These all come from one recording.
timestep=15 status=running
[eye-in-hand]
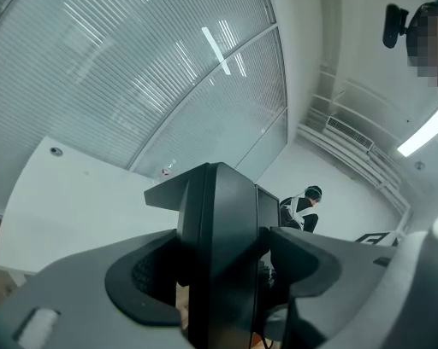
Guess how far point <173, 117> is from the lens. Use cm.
78.1
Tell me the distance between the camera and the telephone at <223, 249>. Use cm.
8.5
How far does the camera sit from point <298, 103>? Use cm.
168.6
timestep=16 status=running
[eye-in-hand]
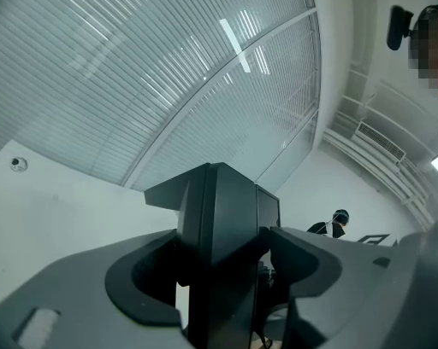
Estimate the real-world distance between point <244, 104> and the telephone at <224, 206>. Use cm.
73.4
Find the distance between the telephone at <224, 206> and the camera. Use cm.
9.7
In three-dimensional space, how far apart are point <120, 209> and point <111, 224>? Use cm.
8.7
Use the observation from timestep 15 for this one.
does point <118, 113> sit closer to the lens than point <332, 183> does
yes
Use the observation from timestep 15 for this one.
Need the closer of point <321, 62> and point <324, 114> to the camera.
point <321, 62>
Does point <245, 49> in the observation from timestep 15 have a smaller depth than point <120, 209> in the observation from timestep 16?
no
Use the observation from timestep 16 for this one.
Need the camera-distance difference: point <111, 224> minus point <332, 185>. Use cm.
-145.6
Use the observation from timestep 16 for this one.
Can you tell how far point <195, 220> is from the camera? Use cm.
9.4
